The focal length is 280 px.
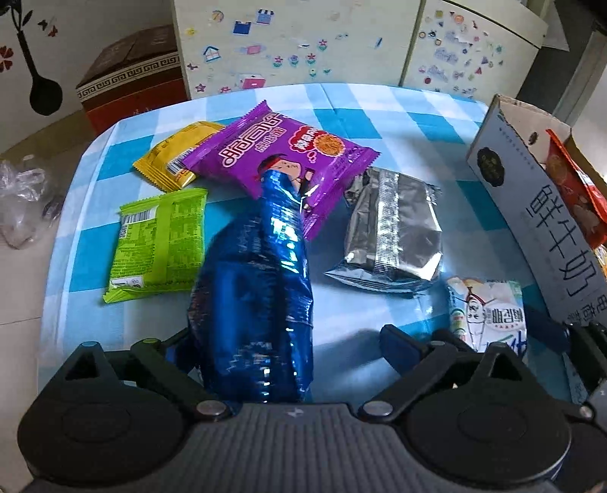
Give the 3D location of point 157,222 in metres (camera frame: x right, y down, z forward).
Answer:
(-0.092, -0.026, 0.172)

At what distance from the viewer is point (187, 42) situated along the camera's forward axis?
0.666 ft

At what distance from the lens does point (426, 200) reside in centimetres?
16.5

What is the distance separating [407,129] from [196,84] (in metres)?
0.230

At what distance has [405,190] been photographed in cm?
16.6

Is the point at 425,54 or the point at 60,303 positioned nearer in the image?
the point at 60,303

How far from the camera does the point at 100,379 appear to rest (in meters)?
0.062

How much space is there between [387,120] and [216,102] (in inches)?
7.12

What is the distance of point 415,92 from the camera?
29.6 centimetres

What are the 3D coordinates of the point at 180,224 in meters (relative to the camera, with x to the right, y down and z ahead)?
(-0.074, -0.023, 0.172)

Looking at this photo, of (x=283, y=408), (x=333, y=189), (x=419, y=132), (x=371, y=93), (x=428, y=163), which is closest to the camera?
(x=283, y=408)

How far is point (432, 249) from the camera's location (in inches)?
5.93

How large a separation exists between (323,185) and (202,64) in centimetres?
20.4

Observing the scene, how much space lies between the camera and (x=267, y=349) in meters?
0.092

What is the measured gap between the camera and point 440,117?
27.2 centimetres

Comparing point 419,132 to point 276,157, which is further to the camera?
point 419,132

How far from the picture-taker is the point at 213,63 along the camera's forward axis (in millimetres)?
234

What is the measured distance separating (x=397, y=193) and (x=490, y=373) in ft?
0.409

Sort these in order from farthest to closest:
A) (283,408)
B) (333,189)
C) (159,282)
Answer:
(333,189)
(159,282)
(283,408)

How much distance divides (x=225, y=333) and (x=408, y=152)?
8.82 inches

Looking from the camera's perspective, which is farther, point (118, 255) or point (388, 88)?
point (388, 88)

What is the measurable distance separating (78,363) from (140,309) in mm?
88

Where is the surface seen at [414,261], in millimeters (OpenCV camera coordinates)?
(66, 1, 146)
